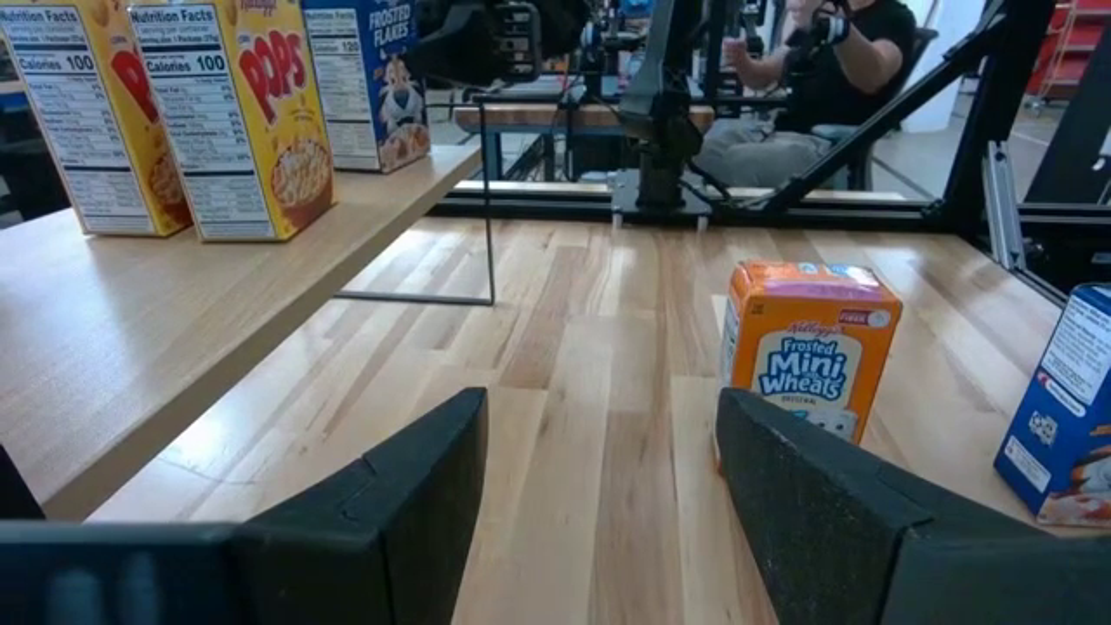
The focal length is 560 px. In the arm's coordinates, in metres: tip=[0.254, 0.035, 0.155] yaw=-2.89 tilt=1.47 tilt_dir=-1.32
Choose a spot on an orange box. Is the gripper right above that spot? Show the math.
Orange box: at (811, 313)
Going straight down, the gripper lands: below the image
Offset right in the image: about 0.112 m
Offset up in the image: about 0.159 m
Image right, in the arm's axes = (cos(yaw), sin(yaw)) = (cos(-2.89), sin(-2.89)) = (-0.969, -0.249)
Image up, in the arm's axes = (-sin(yaw), cos(yaw)) = (0.249, -0.969)
Move = offset right * image right + offset up * image up = 0.112 * (-0.969, -0.249) + 0.159 * (0.249, -0.969) = (-0.069, -0.182) m
New position = tip + move = (0.254, 0.035) + (-0.069, -0.182) = (0.185, -0.147) m
Distance to move = sqrt((-0.069)^2 + (-0.182)^2) = 0.195 m
Lined up (within 0.02 m)? 0.195 >= 0.02, so no
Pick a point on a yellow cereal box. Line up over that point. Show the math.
Yellow cereal box: at (226, 49)
Going straight down, the gripper lands: below the image
Offset right in the image: about -0.143 m
Offset up in the image: about 0.161 m
Image right, in the arm's axes = (cos(yaw), sin(yaw)) = (cos(-2.89), sin(-2.89)) = (-0.969, -0.249)
Image up, in the arm's axes = (-sin(yaw), cos(yaw)) = (0.249, -0.969)
Move = offset right * image right + offset up * image up = -0.143 * (-0.969, -0.249) + 0.161 * (0.249, -0.969) = (0.179, -0.120) m
New position = tip + move = (0.254, 0.035) + (0.179, -0.120) = (0.433, -0.085) m
Distance to move = sqrt(0.179^2 + (-0.120)^2) = 0.216 m
Lined up before the move (within 0.02 m)? 0.216 >= 0.02, so no
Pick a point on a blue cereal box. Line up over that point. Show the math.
Blue cereal box: at (1054, 452)
Going straight down, the gripper lands: below the image
Offset right in the image: about 0.241 m
Offset up in the image: about 0.137 m
Image right, in the arm's axes = (cos(yaw), sin(yaw)) = (cos(-2.89), sin(-2.89)) = (-0.969, -0.249)
Image up, in the arm's axes = (-sin(yaw), cos(yaw)) = (0.249, -0.969)
Move = offset right * image right + offset up * image up = 0.241 * (-0.969, -0.249) + 0.137 * (0.249, -0.969) = (-0.199, -0.193) m
New position = tip + move = (0.254, 0.035) + (-0.199, -0.193) = (0.055, -0.158) m
Distance to move = sqrt((-0.199)^2 + (-0.193)^2) = 0.277 m
Lined up before the move (within 0.02 m)? 0.277 >= 0.02, so no
